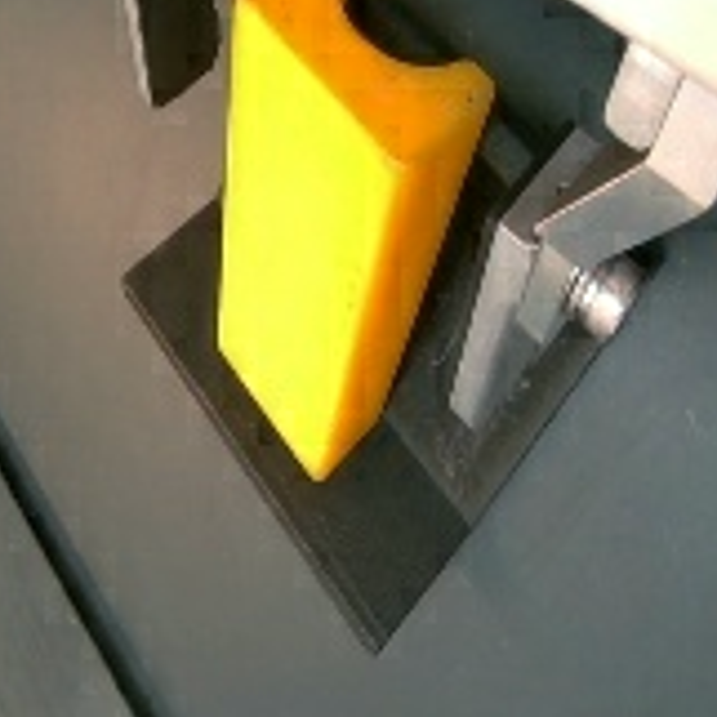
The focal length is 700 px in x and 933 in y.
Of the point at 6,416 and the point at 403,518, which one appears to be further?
the point at 6,416

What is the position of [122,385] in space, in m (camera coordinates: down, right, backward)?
(0.008, -0.097, -0.276)

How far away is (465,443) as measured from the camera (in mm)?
208

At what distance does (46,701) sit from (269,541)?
0.113 meters

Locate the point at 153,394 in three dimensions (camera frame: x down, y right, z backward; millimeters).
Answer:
(11, -81, -269)

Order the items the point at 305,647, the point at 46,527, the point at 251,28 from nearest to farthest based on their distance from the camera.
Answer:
the point at 251,28, the point at 305,647, the point at 46,527

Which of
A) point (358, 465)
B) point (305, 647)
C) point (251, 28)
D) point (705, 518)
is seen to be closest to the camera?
point (251, 28)

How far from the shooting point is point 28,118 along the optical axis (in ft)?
0.940

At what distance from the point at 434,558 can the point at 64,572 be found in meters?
0.185

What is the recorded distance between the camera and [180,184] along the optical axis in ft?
0.832

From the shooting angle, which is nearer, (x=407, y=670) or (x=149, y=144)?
(x=407, y=670)

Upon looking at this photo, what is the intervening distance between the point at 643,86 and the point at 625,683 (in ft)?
0.484

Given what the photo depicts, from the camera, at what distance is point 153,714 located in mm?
285

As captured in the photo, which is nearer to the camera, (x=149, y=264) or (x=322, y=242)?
(x=322, y=242)

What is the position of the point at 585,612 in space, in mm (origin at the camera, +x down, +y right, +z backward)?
(54, 63, -204)

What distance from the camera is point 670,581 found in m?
0.194

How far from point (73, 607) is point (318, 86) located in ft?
0.755

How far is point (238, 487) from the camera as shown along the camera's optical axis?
25.5 centimetres

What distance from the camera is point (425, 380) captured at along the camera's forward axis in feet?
0.695

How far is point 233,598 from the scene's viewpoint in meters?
0.260

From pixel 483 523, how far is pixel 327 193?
0.107 m

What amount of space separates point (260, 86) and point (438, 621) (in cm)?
14.1

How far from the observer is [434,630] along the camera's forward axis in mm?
225
